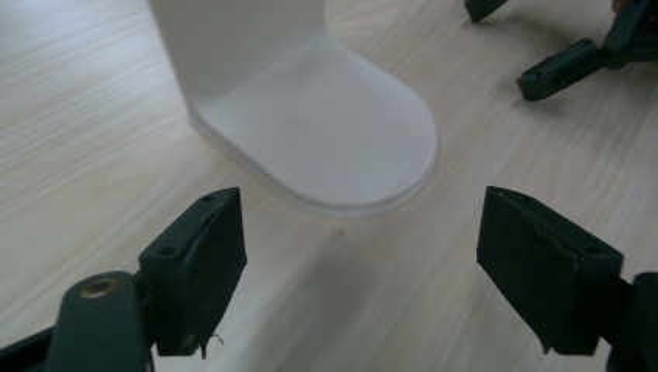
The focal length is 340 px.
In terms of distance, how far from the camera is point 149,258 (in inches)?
2.53

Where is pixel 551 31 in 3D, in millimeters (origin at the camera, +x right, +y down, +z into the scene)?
(180, -125, 270)

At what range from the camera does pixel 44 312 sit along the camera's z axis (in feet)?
0.439

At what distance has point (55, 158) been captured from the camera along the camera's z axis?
0.173 metres

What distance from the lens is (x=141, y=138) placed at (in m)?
0.183

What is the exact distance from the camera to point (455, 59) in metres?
0.242

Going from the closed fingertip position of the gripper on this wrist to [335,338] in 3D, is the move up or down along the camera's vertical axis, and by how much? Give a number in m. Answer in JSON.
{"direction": "down", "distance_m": 0.054}

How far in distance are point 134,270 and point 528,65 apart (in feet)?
0.912

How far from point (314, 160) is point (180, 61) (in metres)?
0.084

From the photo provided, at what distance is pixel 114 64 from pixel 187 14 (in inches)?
3.65

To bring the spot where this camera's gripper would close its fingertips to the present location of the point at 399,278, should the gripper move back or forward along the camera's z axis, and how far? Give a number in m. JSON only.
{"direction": "forward", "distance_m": 0.037}

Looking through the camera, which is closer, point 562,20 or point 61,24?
point 61,24

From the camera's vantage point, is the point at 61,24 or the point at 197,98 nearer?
the point at 197,98

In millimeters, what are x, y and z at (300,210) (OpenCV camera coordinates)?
(-14, 12, 166)

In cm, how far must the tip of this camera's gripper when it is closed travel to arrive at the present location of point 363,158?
6.8

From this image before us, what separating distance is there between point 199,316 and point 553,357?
0.142 m

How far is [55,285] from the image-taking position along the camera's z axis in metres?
0.139

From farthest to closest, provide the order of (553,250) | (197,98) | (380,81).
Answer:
(380,81), (197,98), (553,250)

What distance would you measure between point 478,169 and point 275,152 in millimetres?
113

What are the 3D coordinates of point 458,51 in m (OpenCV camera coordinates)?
(0.095, -0.099, 0.247)

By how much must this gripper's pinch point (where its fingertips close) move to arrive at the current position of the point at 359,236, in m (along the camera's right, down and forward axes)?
(0.005, 0.016, 0.047)

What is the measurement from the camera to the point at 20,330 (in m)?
0.129

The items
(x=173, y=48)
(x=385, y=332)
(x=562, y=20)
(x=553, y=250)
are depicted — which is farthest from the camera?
(x=562, y=20)

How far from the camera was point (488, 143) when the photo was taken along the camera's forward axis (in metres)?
0.199

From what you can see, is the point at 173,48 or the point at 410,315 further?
the point at 173,48

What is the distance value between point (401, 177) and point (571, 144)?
0.116 meters

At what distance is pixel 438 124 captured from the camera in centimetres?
20.5
